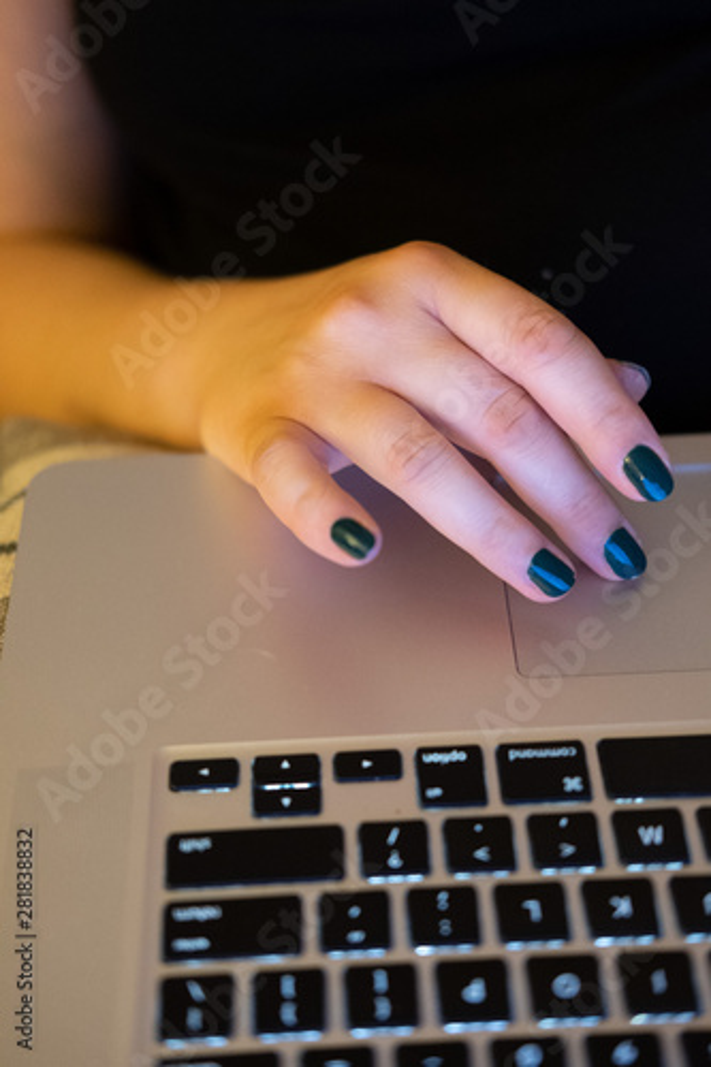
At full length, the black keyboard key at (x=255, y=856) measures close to 1.5 inches.
